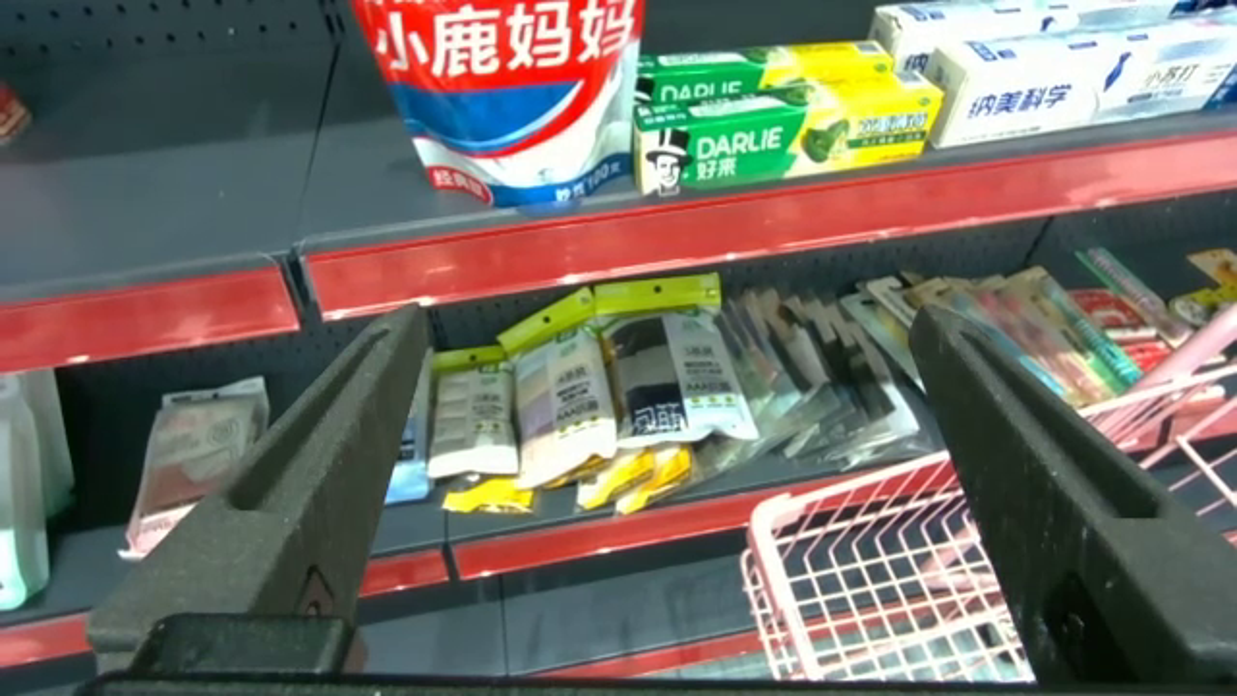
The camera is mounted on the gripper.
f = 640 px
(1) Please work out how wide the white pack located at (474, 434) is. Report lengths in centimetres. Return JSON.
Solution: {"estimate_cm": 8.4}
